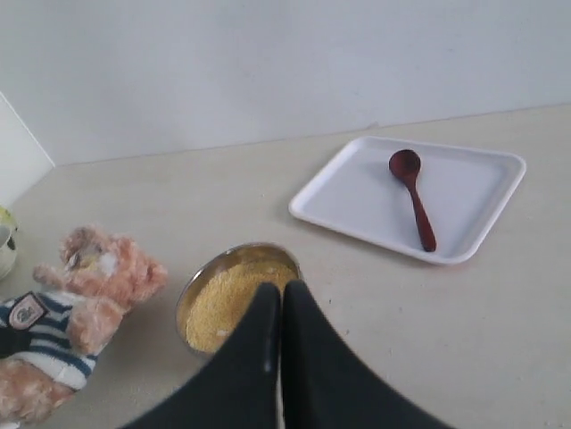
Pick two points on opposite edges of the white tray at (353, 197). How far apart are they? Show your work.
Physical span ~ 26.2 cm
Opposite edges: (305, 186), (500, 212)
Span in the image = sqrt((500 - 305)**2 + (212 - 186)**2) = 197 px
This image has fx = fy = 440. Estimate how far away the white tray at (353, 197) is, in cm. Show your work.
Depth = focal length * physical span / span in the image = 440 * 26.2 / 197 = 58.5 cm
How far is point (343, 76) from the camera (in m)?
0.69
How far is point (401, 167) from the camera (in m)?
0.60
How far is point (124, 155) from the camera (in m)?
0.97
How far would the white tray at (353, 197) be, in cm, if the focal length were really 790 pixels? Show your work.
Depth = focal length * physical span / span in the image = 790 * 26.2 / 197 = 105.1 cm
